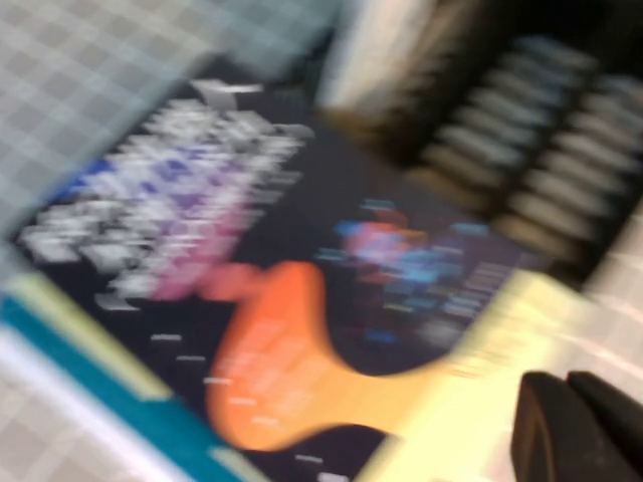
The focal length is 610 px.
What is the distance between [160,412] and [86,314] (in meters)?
0.066

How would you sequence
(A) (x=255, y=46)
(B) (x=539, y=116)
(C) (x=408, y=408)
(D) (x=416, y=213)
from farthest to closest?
1. (A) (x=255, y=46)
2. (B) (x=539, y=116)
3. (D) (x=416, y=213)
4. (C) (x=408, y=408)

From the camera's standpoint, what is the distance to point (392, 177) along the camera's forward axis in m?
0.356

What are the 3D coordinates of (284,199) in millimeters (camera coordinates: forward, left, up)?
(351, 20, 32)

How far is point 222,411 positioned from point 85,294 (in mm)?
99

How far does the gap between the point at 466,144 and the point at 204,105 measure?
18.1cm

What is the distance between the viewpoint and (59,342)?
332mm

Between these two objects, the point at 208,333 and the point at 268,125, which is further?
the point at 268,125

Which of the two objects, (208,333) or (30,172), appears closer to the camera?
(208,333)

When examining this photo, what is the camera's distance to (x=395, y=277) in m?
0.329

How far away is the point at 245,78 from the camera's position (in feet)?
1.280

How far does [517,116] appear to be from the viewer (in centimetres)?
43.7

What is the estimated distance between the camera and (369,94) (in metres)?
0.414

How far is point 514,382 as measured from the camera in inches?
12.74

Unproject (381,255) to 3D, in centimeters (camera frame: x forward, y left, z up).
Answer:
(33.5, -3.4, -0.1)

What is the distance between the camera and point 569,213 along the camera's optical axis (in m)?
0.401

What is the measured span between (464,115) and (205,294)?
232 millimetres

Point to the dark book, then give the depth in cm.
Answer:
(252, 231), 34.3 cm
